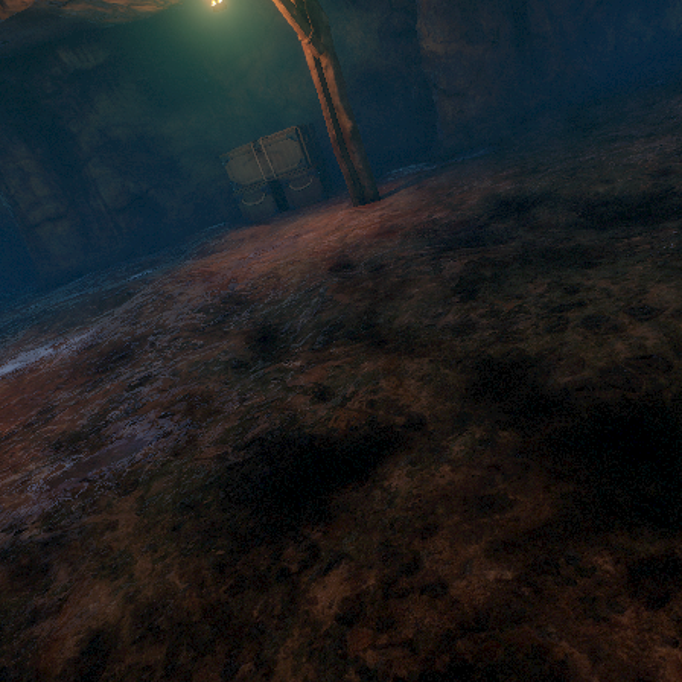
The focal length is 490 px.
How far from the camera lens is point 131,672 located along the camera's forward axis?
1834mm

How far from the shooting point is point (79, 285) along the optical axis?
13.3 metres

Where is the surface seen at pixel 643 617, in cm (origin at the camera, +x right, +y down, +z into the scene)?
(89, 81, 130)

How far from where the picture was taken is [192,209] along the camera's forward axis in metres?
15.6

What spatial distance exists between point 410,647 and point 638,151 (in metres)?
6.72

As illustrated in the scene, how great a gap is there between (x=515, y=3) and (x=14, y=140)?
1299 centimetres

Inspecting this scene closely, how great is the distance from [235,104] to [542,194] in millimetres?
12399

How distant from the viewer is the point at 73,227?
1453 centimetres

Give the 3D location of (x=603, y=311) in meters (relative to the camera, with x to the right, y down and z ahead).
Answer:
(1.66, -0.18, 2.96)

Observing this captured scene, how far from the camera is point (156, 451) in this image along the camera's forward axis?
3.40m

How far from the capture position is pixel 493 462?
214 centimetres

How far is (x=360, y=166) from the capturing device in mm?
9554

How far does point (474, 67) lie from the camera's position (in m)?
11.4

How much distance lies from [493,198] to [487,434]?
5.33m

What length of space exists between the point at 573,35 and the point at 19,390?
1604cm

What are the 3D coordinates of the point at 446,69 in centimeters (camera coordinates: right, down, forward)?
(249, -619, 1156)

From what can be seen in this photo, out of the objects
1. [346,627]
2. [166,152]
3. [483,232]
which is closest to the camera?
[346,627]

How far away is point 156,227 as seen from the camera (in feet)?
52.0

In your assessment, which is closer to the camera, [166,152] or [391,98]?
[391,98]

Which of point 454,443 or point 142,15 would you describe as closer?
point 454,443

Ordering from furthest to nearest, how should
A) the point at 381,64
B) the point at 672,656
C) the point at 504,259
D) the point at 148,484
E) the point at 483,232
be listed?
the point at 381,64 > the point at 483,232 > the point at 504,259 > the point at 148,484 > the point at 672,656

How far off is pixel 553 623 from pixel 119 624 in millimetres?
1756

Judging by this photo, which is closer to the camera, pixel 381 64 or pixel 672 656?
pixel 672 656
